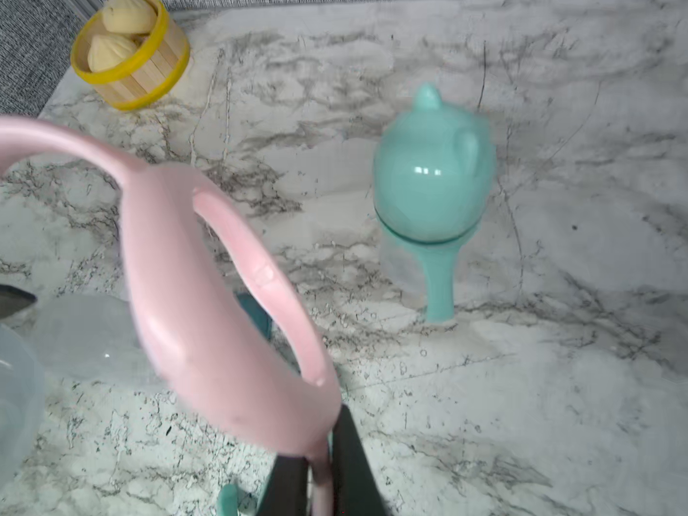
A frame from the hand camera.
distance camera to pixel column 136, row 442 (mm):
329
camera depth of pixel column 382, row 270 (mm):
342
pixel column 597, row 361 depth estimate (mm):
285
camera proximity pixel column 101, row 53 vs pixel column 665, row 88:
pixel column 665, row 88
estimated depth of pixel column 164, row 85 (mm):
482
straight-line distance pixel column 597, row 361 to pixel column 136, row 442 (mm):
430
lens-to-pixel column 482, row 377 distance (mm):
295
